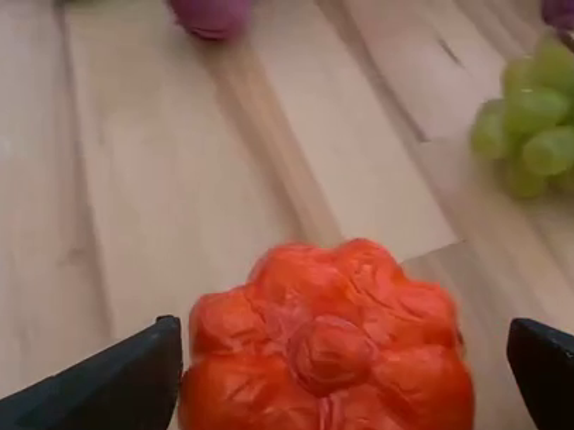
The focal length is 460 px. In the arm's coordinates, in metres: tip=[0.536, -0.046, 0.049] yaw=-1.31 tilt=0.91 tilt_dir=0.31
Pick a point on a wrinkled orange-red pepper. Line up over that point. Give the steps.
Wrinkled orange-red pepper: pixel (327, 370)
Going straight down, the gripper lands at: (353, 334)
Error right in the image ≈ -0.006 m
Error up in the image ≈ -0.010 m
Image right, in the arm's axes = (cos(yaw), sin(yaw)) = (cos(-1.31), sin(-1.31)) = (0.258, -0.966)
Image up, in the arm's axes = (-sin(yaw), cos(yaw)) = (0.966, 0.258)
Move = error right × image right + error up × image up = -0.006 × (0.258, -0.966) + (-0.010) × (0.966, 0.258) = (-0.011, 0.003) m
New position = tip + move = (0.536, -0.046) + (-0.011, 0.003) = (0.525, -0.043) m
Length of the move = √((-0.011)² + 0.003²) = 0.011 m
Lined up before the move (within 0.02 m)? 0.011 < 0.02, so yes
